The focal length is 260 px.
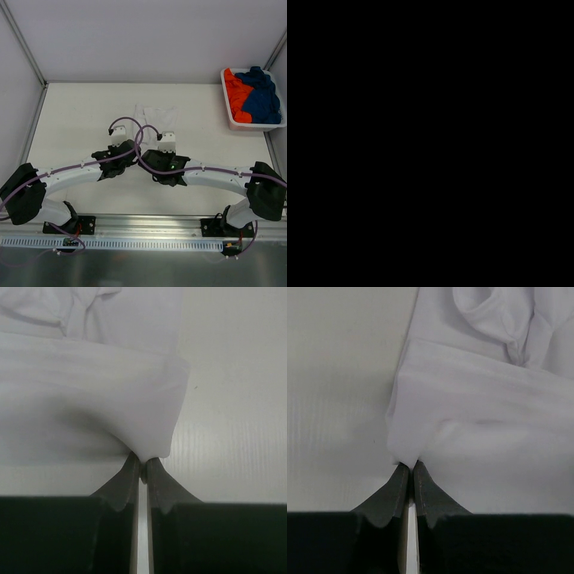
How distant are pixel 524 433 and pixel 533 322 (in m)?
0.104

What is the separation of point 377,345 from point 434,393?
2.47 inches

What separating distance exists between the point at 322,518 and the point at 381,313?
210 mm

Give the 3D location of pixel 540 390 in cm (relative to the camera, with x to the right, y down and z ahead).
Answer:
(9.1, -3.3, 21.9)

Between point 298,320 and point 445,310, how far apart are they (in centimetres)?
12.1

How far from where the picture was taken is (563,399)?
0.220 metres

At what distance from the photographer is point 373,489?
212 mm

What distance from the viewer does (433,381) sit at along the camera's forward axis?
0.206m

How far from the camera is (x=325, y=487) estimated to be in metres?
0.204

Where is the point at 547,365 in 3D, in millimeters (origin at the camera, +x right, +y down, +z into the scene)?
(105, -59, 238)

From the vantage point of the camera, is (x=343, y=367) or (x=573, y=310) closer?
(x=343, y=367)

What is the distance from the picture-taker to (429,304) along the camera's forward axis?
217 mm

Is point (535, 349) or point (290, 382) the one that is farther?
point (535, 349)

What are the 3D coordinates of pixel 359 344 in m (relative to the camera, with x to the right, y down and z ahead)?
(-0.058, -0.071, 0.207)

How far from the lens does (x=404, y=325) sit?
214 millimetres

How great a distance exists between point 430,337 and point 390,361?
0.040m

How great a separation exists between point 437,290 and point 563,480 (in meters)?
0.190

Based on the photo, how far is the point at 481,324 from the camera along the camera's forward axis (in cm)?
22.0

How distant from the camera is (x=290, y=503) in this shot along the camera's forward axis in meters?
0.199

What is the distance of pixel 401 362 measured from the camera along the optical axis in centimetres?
21.1
